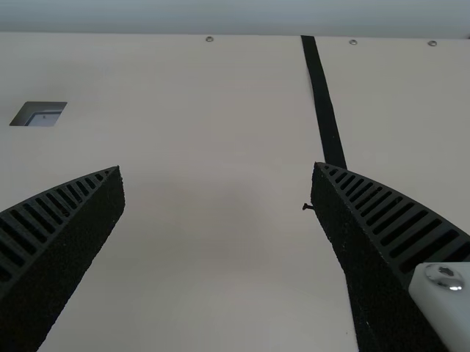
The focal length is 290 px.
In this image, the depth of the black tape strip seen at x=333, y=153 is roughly 13.8 inches.
